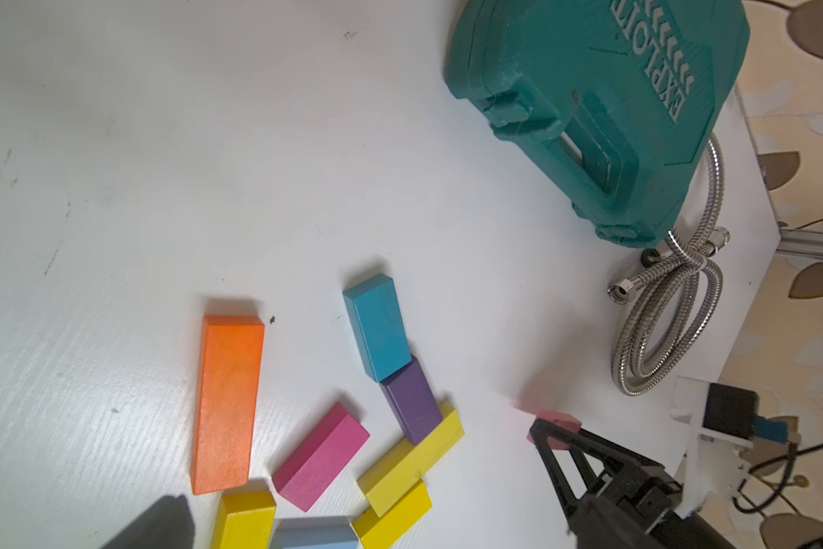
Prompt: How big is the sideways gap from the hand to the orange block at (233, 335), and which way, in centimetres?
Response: left: 7.6

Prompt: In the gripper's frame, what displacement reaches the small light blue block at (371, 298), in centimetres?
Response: left: 0.8, down: 2.2, forward: 14.9

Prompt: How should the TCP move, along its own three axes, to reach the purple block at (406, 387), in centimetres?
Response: right: 1.5, down: 9.0, forward: 15.5

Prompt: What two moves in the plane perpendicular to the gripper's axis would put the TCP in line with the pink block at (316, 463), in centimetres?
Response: left: 4.3, down: 11.2

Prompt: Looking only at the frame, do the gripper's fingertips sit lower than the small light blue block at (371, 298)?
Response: yes

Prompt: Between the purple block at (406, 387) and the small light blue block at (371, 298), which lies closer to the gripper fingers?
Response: small light blue block

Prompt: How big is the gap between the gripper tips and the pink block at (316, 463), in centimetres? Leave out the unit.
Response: 16.5

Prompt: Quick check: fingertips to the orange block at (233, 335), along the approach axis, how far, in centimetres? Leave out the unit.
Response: 10.7

